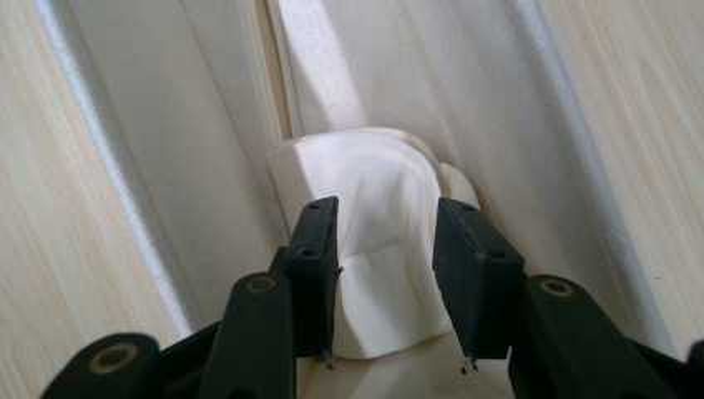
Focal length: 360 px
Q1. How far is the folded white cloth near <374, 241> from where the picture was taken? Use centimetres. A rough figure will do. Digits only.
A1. 11

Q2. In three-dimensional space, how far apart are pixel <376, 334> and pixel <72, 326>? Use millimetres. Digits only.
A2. 177

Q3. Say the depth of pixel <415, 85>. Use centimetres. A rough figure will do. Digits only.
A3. 17

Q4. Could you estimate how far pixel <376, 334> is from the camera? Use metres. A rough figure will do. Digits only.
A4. 0.11

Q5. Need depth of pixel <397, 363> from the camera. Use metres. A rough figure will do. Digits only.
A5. 0.11

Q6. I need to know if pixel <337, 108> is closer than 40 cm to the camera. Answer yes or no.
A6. Yes.

